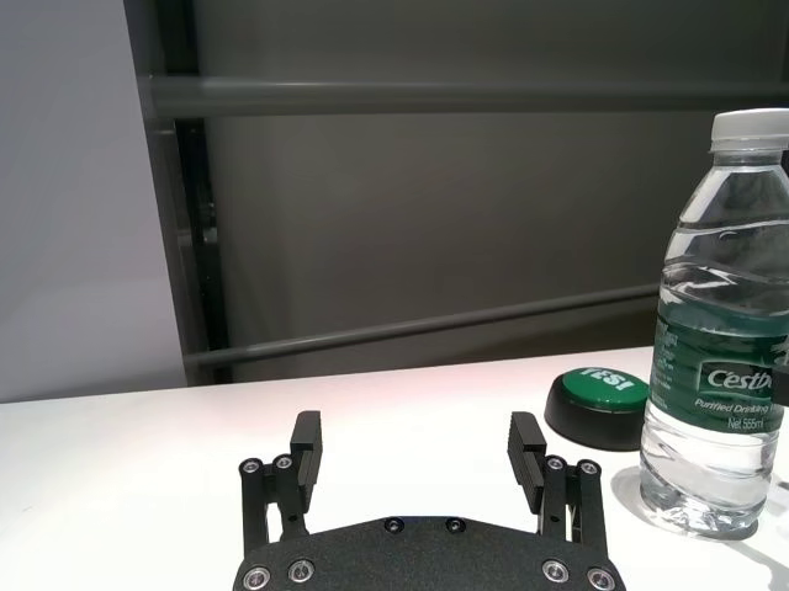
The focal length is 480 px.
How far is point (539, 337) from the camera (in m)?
1.09
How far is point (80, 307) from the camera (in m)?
0.51
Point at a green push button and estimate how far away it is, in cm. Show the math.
Pixel: (600, 392)
Endpoints: (589, 445), (602, 368)
Size in the image = √((602 − 589)² + (445 − 368)²) = 78 px
Real size ≈ 6.3 cm
Depth = focal length × real size ÷ size in the image = 480 × 6.3 ÷ 78 = 38.8 cm
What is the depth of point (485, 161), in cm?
95.4
